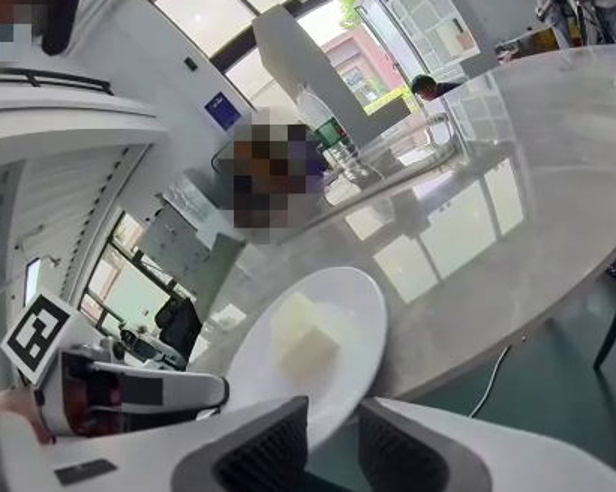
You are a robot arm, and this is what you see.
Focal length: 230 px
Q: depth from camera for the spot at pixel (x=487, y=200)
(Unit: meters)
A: Approximately 0.145 metres
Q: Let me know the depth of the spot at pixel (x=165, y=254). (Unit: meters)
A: Approximately 3.031 metres
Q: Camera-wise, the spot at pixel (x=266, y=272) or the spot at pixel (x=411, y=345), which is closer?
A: The spot at pixel (x=411, y=345)
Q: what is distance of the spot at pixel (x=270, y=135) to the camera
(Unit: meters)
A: Approximately 2.694 metres
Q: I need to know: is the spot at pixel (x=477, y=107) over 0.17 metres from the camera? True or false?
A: True
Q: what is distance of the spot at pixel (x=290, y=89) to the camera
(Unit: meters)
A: Approximately 2.111 metres
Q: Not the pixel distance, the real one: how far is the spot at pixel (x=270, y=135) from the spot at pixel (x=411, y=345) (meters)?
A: Approximately 2.988 metres
